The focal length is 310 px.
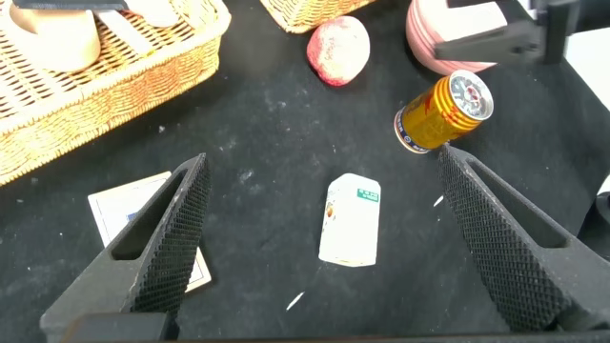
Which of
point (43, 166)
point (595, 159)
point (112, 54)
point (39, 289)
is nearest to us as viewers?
point (39, 289)

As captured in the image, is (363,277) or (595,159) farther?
(595,159)

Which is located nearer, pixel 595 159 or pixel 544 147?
pixel 544 147

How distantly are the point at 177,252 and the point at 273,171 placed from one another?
0.222m

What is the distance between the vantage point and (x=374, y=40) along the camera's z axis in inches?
16.80

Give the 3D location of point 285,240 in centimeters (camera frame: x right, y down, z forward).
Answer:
(-1.3, 6.7, 29.3)

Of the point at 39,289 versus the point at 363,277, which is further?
the point at 363,277

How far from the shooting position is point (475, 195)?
9.6cm

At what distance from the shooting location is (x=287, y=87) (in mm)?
350

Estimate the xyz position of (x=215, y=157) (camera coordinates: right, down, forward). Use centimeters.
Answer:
(-7.9, -1.2, 29.5)

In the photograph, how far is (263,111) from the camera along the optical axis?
0.329m

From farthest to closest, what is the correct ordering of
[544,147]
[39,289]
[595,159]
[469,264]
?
1. [595,159]
2. [544,147]
3. [469,264]
4. [39,289]

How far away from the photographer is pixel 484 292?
0.351 m

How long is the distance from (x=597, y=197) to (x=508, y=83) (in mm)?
225

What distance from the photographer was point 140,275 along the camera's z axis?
0.071 m

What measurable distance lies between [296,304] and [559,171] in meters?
0.472

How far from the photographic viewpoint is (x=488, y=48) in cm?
23.7

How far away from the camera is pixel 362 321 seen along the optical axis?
292 mm

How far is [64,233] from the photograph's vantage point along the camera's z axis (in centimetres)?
23.3

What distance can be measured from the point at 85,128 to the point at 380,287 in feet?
0.996

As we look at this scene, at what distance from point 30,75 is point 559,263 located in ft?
1.151

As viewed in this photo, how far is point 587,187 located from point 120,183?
65.4 centimetres

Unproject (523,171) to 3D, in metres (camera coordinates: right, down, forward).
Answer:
(0.330, 0.002, 0.448)
